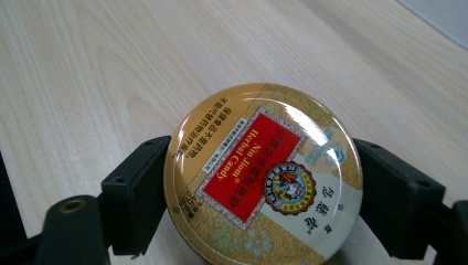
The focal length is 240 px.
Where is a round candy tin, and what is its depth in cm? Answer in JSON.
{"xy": [264, 176], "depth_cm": 7.3}
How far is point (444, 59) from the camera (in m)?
0.129
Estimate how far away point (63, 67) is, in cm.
13.9
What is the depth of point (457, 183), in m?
0.106
